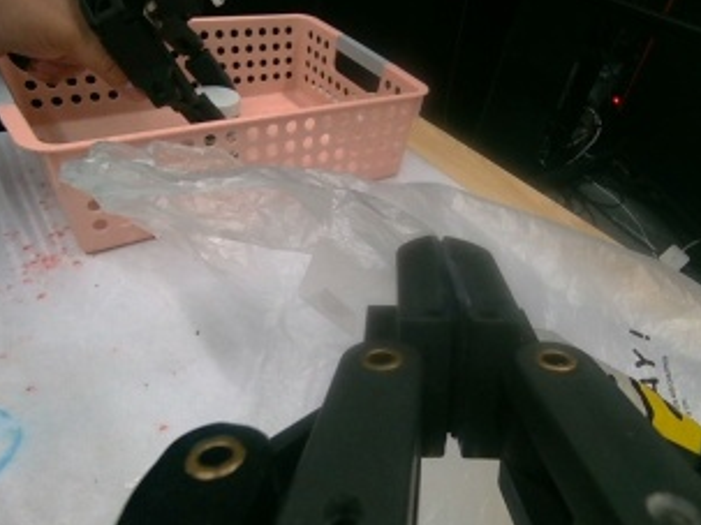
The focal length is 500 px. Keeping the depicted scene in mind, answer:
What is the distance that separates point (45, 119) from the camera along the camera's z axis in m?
0.459

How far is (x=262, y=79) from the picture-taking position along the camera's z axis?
55.5cm

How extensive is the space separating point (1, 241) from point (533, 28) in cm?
130.4

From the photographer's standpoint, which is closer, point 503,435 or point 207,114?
point 503,435

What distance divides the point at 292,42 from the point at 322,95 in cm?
6.7

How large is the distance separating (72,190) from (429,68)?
1.199 meters

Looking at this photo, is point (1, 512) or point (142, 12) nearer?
point (1, 512)

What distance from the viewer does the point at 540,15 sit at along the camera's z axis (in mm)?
1248

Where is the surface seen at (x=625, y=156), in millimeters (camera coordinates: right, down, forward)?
(1019, -395, 1768)

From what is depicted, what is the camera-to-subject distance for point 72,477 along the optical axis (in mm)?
237

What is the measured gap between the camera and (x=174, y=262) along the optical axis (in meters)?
0.350

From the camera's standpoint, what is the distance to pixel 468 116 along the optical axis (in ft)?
4.730

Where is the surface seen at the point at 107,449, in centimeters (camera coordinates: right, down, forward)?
(-11.4, 8.9, 24.8)

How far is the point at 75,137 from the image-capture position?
1.481ft

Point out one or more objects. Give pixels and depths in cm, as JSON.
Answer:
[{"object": "basket", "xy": [315, 132], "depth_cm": 38.0}]

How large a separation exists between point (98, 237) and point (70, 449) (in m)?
0.146

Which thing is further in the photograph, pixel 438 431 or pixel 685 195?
pixel 685 195

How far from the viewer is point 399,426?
5.9 cm
